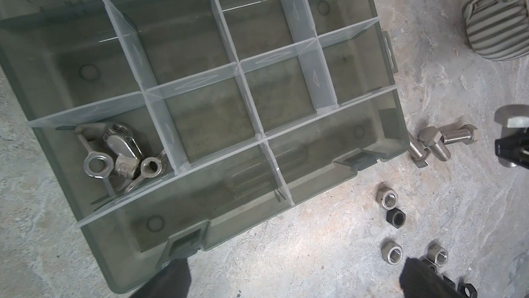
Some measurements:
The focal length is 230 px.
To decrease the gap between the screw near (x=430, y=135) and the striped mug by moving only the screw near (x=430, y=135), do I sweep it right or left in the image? right
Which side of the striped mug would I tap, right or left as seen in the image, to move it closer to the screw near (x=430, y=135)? right
